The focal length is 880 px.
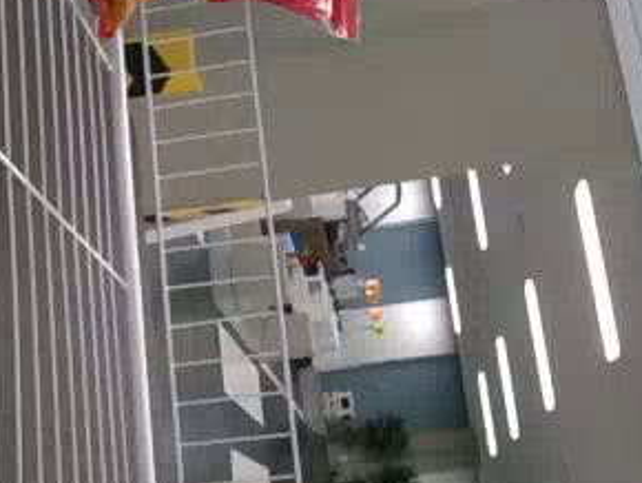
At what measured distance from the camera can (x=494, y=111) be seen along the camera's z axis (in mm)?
2194

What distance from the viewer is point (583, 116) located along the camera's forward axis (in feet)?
7.49

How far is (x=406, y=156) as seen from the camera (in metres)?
2.37

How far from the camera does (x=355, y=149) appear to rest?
2285 millimetres

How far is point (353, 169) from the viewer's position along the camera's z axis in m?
2.40

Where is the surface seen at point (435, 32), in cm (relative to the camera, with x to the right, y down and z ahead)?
(22.5, -41.6, 184.2)

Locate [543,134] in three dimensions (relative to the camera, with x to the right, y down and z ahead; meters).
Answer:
(0.568, -0.270, 2.348)

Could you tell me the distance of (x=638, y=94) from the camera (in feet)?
1.98

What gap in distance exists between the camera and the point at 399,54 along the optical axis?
1899 mm

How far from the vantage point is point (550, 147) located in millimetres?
2425

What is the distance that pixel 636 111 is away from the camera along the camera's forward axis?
0.60m
